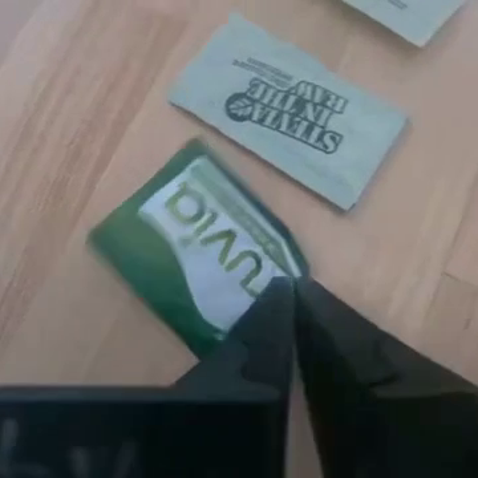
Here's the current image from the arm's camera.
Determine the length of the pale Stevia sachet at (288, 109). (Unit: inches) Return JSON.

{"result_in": 2.3}

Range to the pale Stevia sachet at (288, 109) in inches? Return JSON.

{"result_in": 4.5}

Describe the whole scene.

Sweetener sachets lie on a light wooden surface: a green Truvia one, a pale Stevia In The Raw one and part of another pale one at the top edge. Black gripper parts reach in from the bottom of the view, partly covering the Truvia sachet.

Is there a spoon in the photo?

No, there is no spoon in view.

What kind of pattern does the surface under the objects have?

Wood grain

